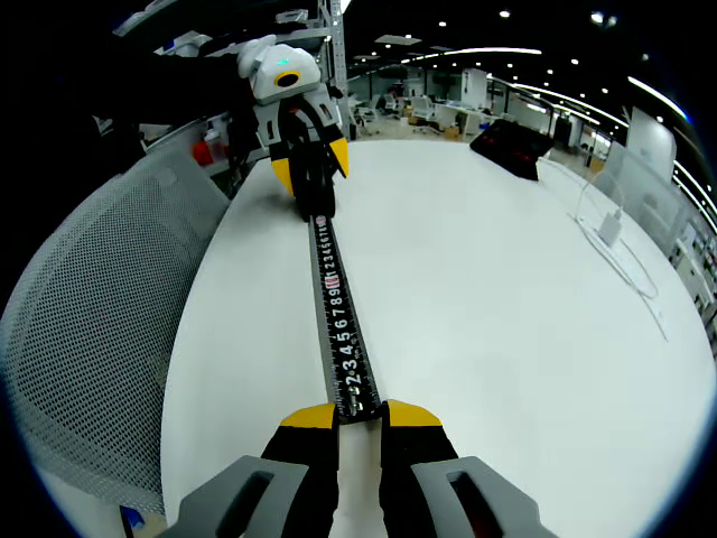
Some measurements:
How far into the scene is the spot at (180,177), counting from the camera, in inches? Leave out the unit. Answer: 9.8
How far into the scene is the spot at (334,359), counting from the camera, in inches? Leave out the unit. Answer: 5.5
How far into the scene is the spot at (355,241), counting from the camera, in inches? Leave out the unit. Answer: 9.3
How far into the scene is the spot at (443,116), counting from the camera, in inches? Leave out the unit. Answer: 125.1
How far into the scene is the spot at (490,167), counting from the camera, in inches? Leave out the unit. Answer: 16.4
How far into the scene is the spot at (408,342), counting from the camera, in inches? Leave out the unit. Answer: 6.2
